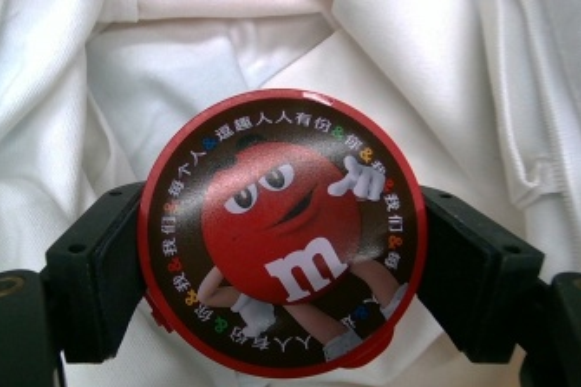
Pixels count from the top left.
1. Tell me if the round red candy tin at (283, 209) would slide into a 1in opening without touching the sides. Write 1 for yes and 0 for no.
0
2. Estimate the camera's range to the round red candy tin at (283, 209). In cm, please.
7.4
